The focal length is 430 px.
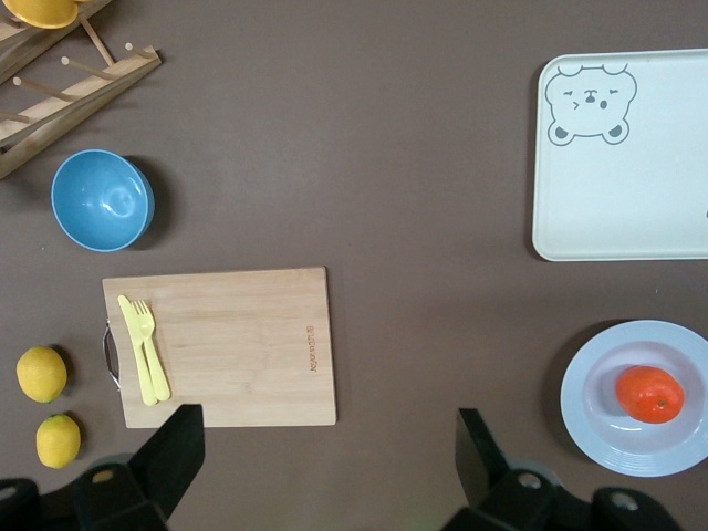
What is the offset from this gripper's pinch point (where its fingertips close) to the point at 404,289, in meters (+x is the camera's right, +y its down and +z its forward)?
(0.077, -0.035, 0.449)

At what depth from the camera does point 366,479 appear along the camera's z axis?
26.23 inches

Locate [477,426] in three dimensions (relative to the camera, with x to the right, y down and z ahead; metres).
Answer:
(0.038, 0.049, 0.134)

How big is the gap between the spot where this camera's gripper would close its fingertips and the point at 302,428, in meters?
0.53

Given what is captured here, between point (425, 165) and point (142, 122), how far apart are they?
400 mm

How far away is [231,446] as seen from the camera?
0.67 metres

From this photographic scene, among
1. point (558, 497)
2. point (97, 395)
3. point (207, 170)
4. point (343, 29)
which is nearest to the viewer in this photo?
point (558, 497)

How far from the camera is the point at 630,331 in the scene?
58.8 centimetres

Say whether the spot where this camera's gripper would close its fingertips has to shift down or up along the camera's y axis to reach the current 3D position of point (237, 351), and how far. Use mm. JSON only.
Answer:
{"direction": "down", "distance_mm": 57}

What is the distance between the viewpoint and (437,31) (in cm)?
55.5

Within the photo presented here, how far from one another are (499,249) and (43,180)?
66.4 centimetres

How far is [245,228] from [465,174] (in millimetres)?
317

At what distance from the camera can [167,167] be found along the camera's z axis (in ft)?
1.99

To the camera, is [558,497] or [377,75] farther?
[377,75]

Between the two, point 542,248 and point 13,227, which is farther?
point 13,227

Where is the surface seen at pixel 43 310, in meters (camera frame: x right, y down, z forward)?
(-0.482, 0.061, 0.652)

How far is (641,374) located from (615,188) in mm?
259

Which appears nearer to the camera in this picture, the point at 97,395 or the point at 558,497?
the point at 558,497

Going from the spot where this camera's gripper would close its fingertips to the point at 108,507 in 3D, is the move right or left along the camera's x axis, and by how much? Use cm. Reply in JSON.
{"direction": "left", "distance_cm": 4.3}

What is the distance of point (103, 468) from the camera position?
106 millimetres

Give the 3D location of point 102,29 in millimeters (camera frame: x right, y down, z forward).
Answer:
(-348, -329, 580)

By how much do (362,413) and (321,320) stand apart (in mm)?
159

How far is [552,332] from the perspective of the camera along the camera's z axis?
613 millimetres

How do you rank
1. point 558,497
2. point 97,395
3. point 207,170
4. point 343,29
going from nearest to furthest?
point 558,497 < point 343,29 < point 207,170 < point 97,395

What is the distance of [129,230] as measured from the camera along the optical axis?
60.0 cm

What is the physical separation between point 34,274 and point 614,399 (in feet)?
2.90

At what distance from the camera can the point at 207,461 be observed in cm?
67.7
